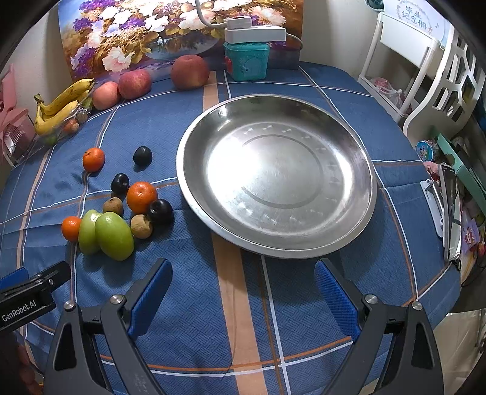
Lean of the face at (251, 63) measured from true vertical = 1°
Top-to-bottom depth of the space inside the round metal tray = 3.1 centimetres
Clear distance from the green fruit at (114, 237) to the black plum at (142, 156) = 8.7 centimetres
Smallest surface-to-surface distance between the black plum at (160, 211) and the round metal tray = 1.8 centimetres
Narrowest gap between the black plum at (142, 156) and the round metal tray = 5.3 centimetres
